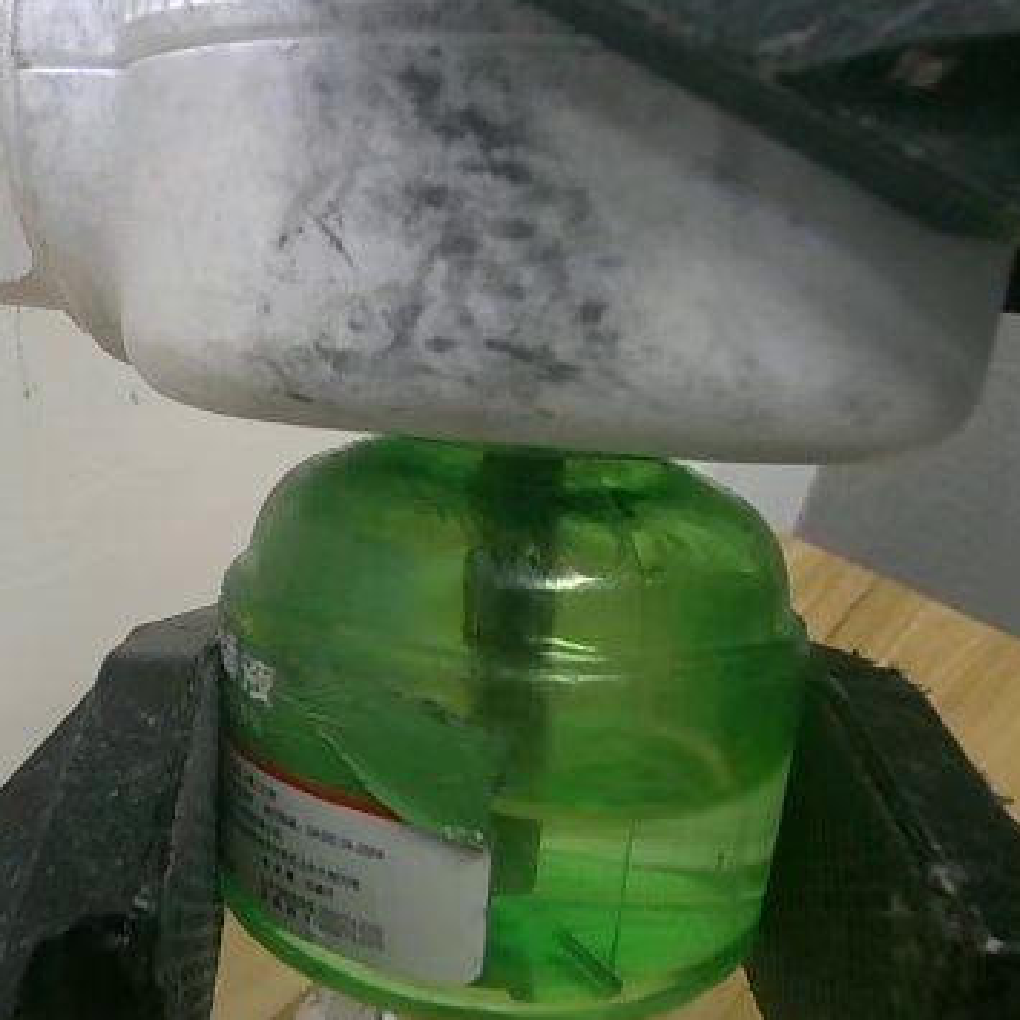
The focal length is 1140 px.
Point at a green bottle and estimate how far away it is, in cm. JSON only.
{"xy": [507, 736], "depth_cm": 7.0}
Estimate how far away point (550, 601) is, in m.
0.069
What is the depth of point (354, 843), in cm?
7.4
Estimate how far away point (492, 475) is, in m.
0.073
